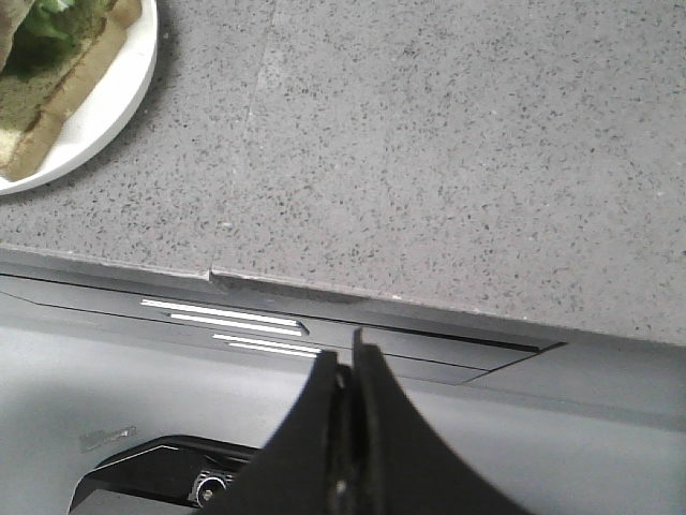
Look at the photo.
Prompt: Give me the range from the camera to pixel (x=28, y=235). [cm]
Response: Around 28.5 cm.

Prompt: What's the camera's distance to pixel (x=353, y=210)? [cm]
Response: Around 27.6 cm.

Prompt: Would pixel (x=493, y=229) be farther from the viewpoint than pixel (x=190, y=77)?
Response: No.

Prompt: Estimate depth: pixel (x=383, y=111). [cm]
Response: Around 29.3 cm.

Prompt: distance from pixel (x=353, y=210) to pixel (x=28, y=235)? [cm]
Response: Around 17.4 cm.

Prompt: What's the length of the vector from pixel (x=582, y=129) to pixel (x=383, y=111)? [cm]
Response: Around 10.6 cm.

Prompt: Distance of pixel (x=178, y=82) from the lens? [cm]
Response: Around 30.8 cm.

